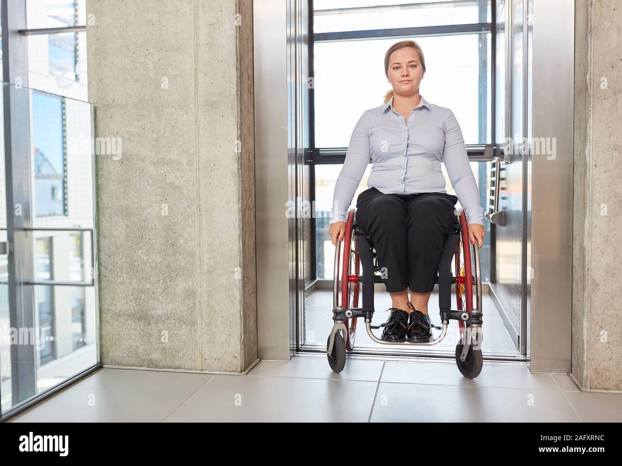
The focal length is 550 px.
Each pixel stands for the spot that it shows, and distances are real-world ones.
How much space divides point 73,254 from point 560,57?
7.15ft

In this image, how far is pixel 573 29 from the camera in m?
2.20

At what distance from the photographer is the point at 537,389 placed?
2124 millimetres

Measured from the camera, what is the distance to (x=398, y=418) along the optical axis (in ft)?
6.12

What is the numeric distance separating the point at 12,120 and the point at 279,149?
1.04 m

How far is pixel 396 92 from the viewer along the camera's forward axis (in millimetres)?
2361

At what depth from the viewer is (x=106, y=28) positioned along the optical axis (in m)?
2.37

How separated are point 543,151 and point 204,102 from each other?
55.8 inches

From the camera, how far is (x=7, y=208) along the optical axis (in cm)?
194

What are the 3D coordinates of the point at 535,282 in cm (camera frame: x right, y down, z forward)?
(94, 21, 230)

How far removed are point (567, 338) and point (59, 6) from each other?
12.0ft

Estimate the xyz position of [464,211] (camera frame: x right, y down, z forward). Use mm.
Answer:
(623, -86, 2243)

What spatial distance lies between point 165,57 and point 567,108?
5.48 feet

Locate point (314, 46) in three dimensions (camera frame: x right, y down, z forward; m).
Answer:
(0.03, -1.36, 4.04)

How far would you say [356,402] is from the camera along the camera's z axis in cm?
201

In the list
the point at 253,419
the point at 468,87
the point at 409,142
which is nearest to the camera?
the point at 253,419

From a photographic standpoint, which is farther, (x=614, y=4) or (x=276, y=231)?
(x=276, y=231)

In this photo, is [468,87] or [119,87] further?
[468,87]

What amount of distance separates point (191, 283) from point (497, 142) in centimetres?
239

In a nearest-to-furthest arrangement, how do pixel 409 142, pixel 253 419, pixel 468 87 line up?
pixel 253 419 < pixel 409 142 < pixel 468 87

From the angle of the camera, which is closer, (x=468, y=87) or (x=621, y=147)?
(x=621, y=147)

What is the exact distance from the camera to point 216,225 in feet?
7.66

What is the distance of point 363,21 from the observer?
3.94m
